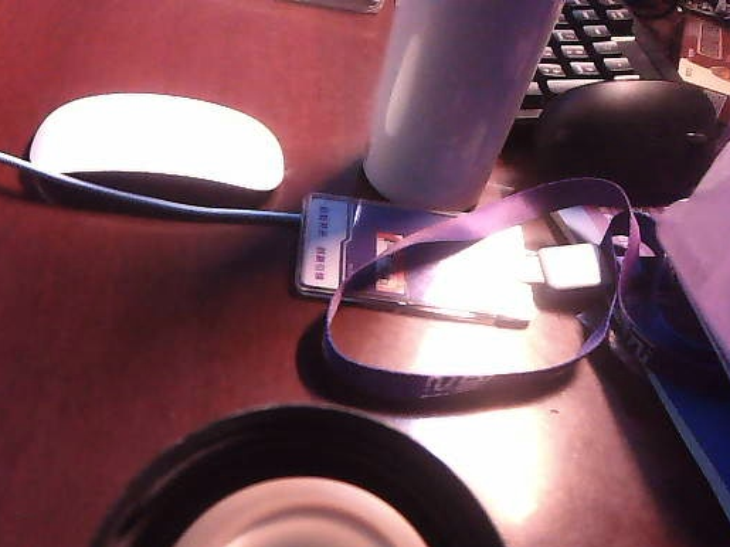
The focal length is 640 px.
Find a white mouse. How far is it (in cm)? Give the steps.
Location: (156, 141)
Edge pixels: (40, 124), (284, 168)
Size in the image = √((284 - 40)² + (168 - 124)²) = 248 px
True size ≈ 11.4 cm
Depth = focal length × true size / size in the image = 640 × 11.4 / 248 = 29.4 cm
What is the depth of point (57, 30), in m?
0.371
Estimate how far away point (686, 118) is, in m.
0.332
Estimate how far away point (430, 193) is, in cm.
30.9
